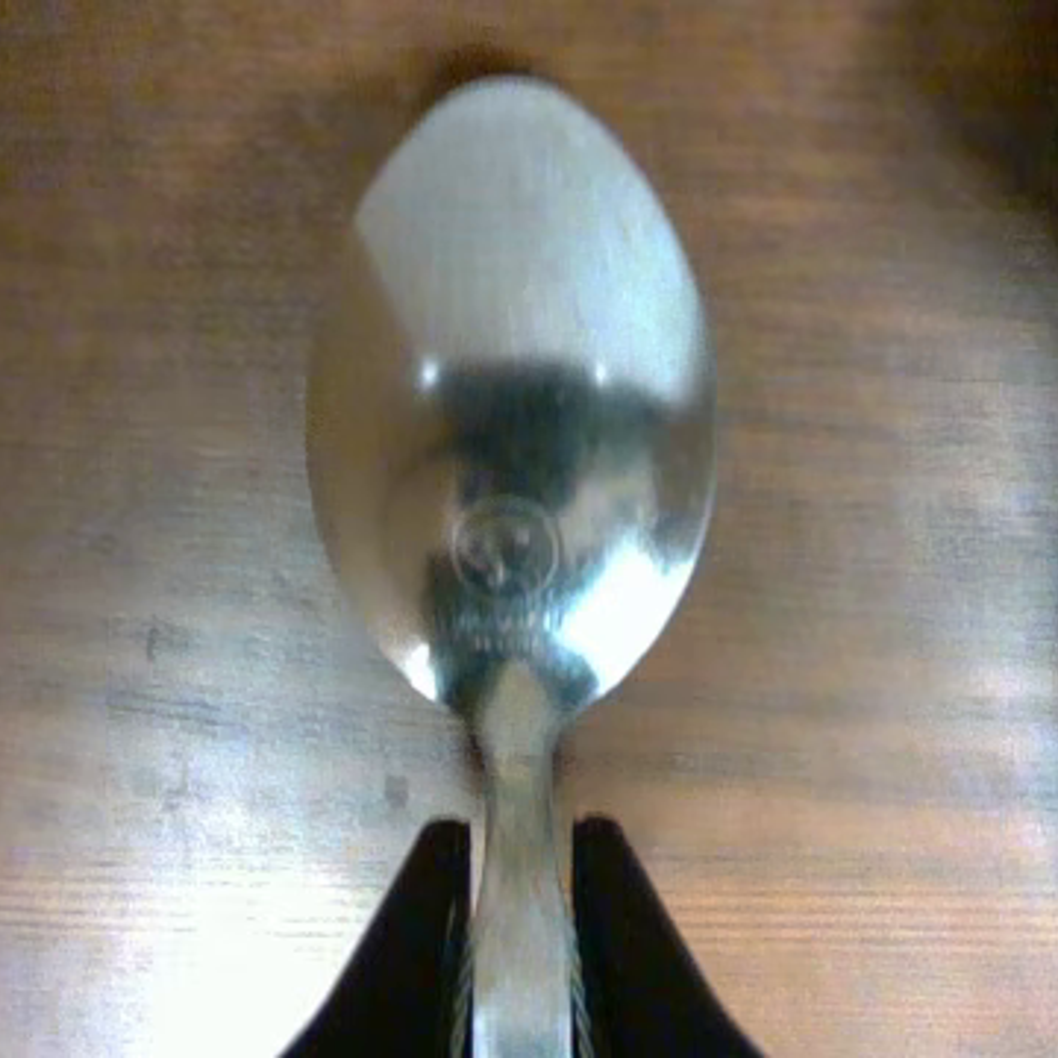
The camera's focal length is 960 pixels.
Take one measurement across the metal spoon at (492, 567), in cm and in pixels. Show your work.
Actual size ~ 3.0 cm
Endpoints: (336, 567), (692, 567)
Size in the image = 692 - 336 = 356 px
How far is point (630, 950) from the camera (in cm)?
6.6
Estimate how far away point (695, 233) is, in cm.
7.1
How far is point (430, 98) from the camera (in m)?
0.068
